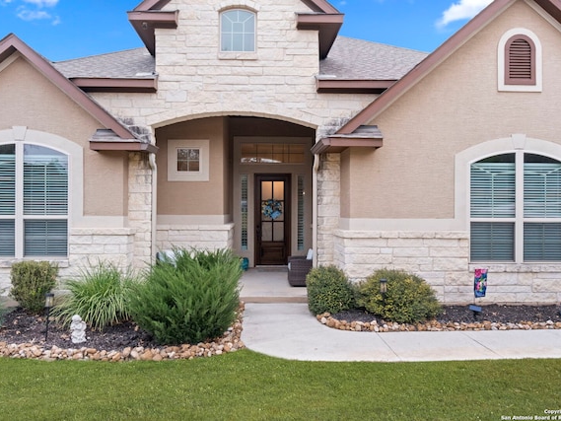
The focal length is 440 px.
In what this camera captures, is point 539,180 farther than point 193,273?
Yes

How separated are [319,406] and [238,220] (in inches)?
337

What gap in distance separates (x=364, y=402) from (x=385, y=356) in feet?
4.71

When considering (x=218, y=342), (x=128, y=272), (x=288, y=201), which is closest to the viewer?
(x=218, y=342)

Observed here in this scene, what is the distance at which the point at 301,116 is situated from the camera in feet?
29.2

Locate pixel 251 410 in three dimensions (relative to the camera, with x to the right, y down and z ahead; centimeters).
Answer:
(-27, 188, 416)

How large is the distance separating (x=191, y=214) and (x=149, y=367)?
17.3 feet

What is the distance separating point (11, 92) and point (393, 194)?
7271 mm

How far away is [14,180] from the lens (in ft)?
26.6

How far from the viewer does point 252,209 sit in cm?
1266

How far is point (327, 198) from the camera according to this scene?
8994 mm

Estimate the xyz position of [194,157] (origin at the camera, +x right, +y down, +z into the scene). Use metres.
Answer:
(-2.02, -1.25, 10.39)

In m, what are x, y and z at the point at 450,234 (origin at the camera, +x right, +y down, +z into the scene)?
(3.07, 0.43, 8.11)

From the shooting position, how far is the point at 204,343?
235 inches

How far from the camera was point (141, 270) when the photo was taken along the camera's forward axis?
26.3ft

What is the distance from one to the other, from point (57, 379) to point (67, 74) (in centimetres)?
625

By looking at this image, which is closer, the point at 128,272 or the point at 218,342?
the point at 218,342

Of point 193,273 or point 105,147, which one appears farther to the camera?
point 105,147

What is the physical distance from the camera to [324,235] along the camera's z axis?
9.04 m

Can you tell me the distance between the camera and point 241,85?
8.84 m

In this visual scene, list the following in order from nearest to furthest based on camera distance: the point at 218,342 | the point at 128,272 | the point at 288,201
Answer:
1. the point at 218,342
2. the point at 128,272
3. the point at 288,201

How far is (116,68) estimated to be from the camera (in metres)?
9.43

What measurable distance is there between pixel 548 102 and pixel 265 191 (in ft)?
23.6
